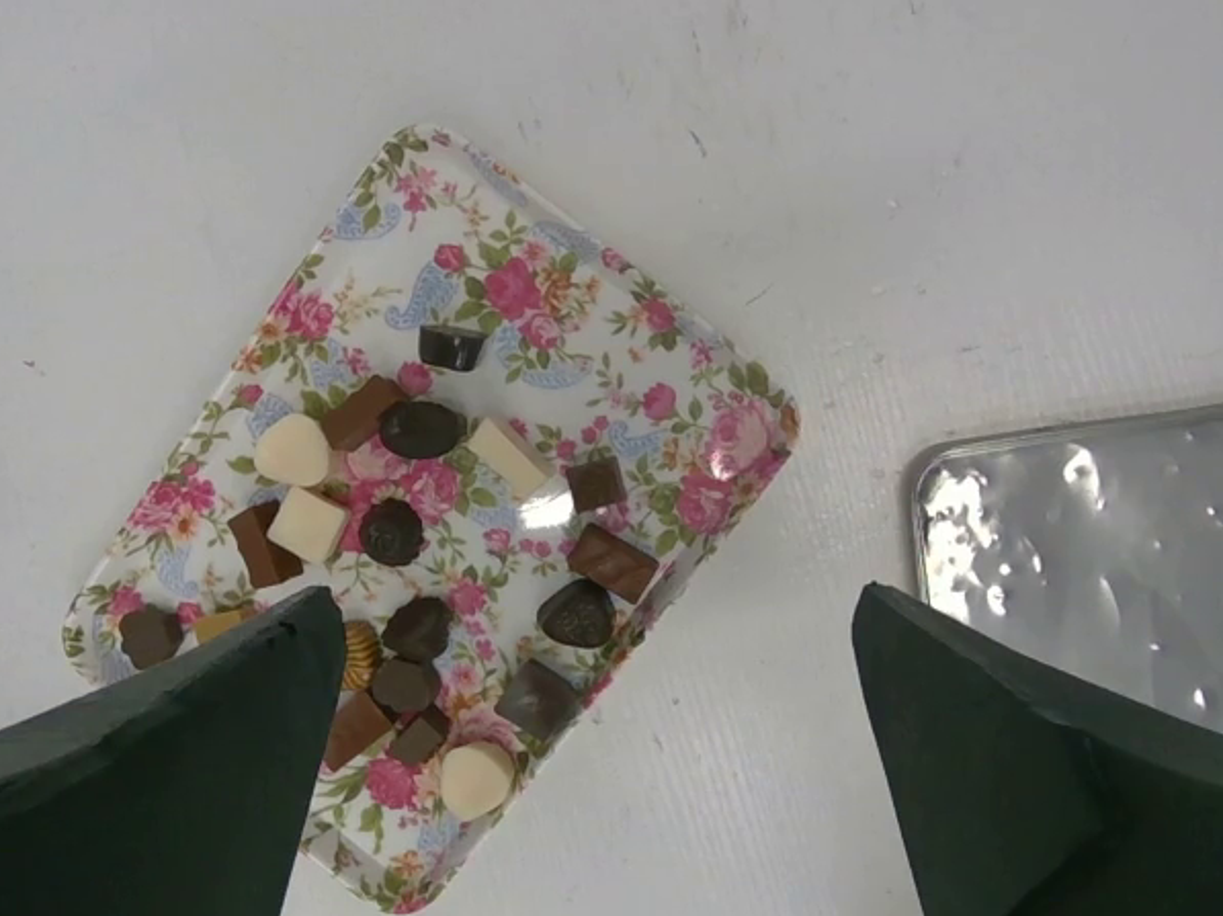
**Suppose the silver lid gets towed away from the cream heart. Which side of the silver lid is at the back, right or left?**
left

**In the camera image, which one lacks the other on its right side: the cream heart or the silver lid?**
the silver lid

